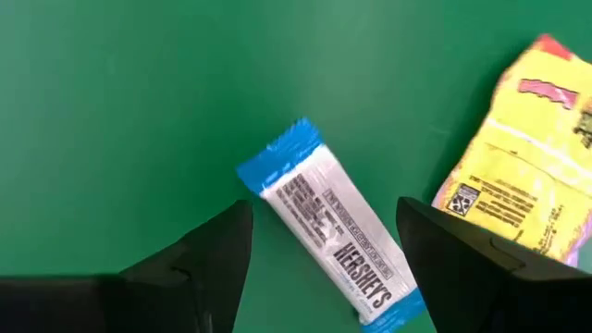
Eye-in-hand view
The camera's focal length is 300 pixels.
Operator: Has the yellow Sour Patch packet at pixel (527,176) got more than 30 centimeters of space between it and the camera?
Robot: no
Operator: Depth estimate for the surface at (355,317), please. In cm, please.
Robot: approx. 12.9 centimeters
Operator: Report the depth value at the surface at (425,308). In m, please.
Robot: approx. 0.126 meters
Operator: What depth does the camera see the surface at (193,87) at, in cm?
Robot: approx. 10.7 centimeters
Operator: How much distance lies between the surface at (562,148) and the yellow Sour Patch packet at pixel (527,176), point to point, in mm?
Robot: approx. 18 millimeters
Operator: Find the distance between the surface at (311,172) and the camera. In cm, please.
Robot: approx. 10.9 centimeters
